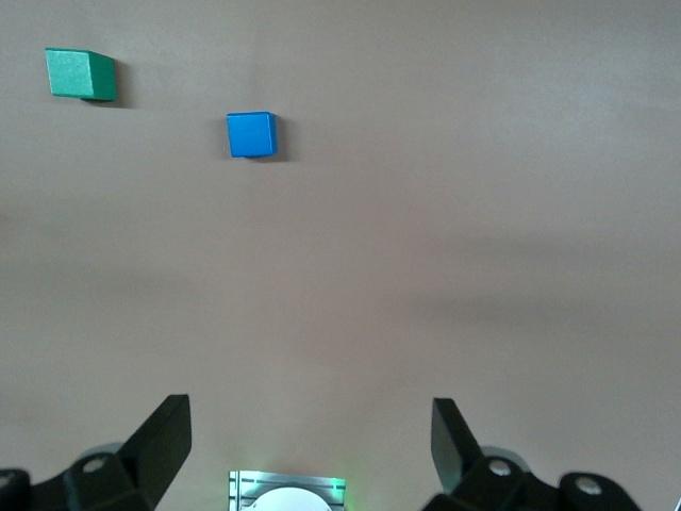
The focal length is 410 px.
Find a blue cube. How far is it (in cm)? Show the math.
Position in the image: (252, 134)
Edge pixels: (251, 112), (254, 158)
Span in pixels = sqrt((254 - 251)^2 + (158 - 112)^2) = 46 px
Actual span ≈ 5.2 cm
Distance = focal length * actual span / span in pixels = 410 * 5.2 / 46 = 46.3 cm
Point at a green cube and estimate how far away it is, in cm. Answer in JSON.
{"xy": [80, 73], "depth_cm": 46.1}
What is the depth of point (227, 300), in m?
0.596
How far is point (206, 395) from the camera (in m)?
0.643
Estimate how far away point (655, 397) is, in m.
0.641
